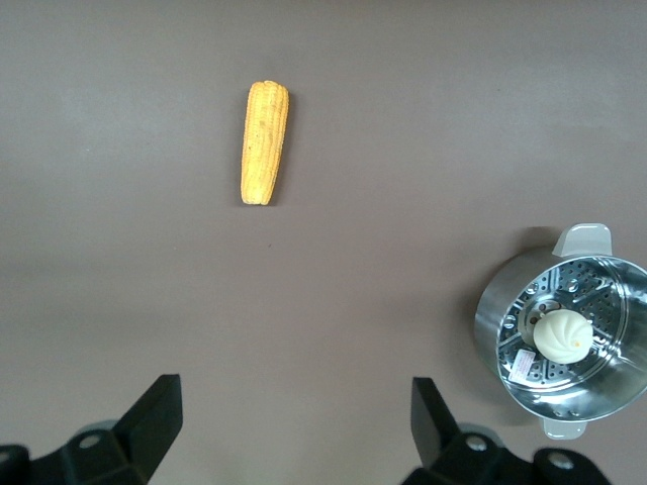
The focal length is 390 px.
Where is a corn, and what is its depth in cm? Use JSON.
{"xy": [268, 100], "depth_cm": 47.9}
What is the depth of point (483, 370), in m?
0.608
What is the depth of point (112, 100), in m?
0.514
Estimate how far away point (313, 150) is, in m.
0.535
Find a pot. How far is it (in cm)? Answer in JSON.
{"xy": [578, 278], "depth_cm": 58.2}
